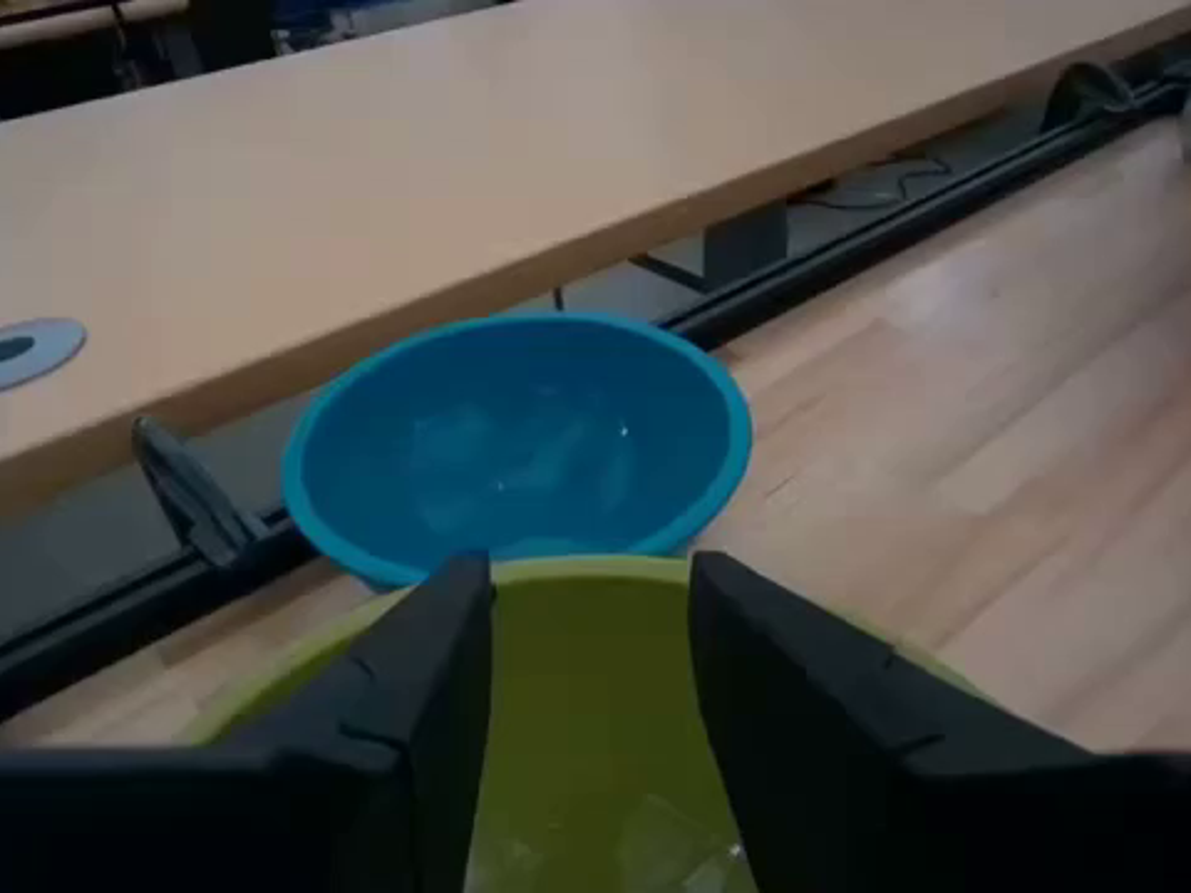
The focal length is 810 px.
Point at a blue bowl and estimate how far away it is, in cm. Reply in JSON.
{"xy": [537, 435], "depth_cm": 32.4}
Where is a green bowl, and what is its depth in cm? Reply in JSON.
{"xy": [604, 797], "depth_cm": 20.9}
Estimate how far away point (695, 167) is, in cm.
53.3
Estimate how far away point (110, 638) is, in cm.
29.1
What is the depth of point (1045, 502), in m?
0.30
